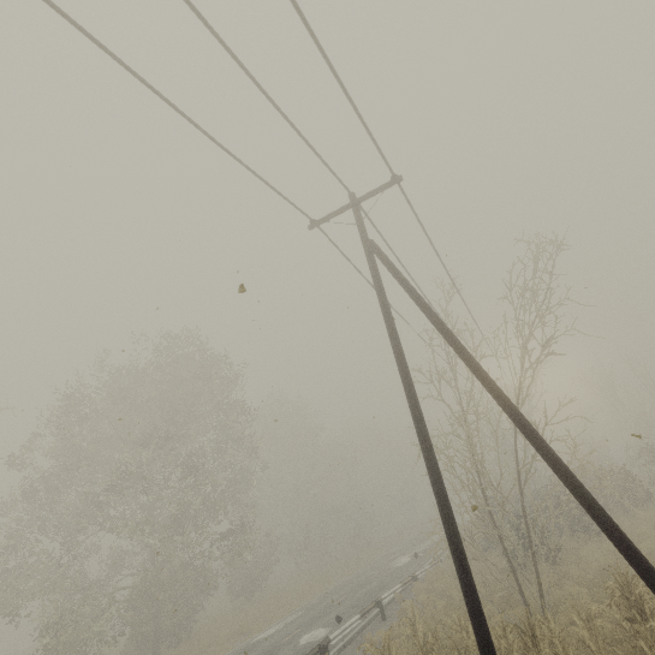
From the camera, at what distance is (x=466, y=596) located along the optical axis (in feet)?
22.9

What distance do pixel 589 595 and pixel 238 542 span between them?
771 inches

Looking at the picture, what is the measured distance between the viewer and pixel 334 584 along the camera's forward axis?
29141 mm

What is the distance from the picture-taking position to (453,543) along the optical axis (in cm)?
728

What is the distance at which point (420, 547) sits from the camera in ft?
109

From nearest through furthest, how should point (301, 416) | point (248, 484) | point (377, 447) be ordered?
1. point (248, 484)
2. point (301, 416)
3. point (377, 447)

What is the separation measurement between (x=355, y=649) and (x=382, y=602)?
12.0 ft

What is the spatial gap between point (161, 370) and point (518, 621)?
23082 millimetres

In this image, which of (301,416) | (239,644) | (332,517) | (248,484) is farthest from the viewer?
(301,416)

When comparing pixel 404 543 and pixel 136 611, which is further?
pixel 404 543

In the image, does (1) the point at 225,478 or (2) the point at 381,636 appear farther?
(1) the point at 225,478

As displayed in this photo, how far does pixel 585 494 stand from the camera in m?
6.48

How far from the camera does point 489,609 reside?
14402 mm

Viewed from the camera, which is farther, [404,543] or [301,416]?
[301,416]

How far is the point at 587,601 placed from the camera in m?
12.3

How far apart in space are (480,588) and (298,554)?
26839 mm

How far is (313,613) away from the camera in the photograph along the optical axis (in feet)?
71.2

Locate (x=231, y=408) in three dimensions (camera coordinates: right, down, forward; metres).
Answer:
(-6.64, 5.63, 27.25)
